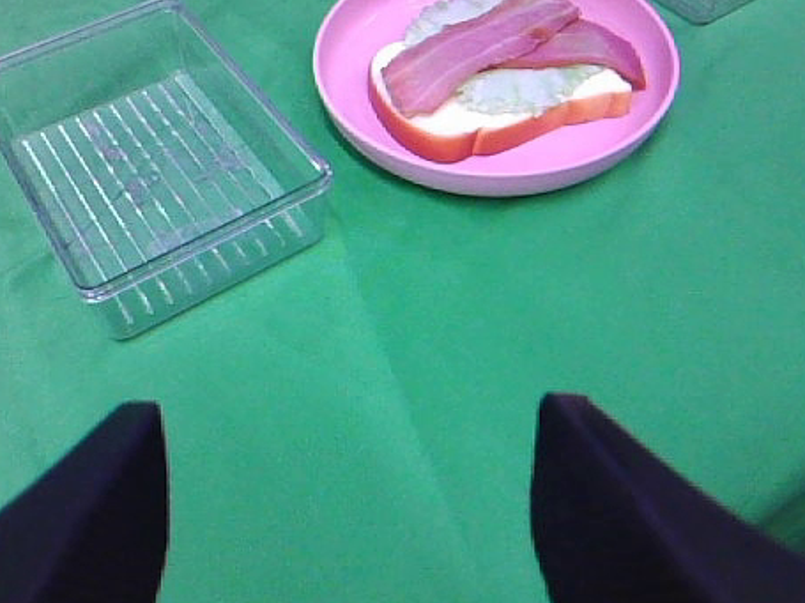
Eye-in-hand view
Q1. What's the forward offset of the bacon at pixel [425, 73] from the fingertips along the tool axis? (in inches)
A1. 15.8 inches

Q2. Does the direction the gripper faces take it within 1 inch of the bacon at pixel [425, 73]? Answer yes or no.
A2. No

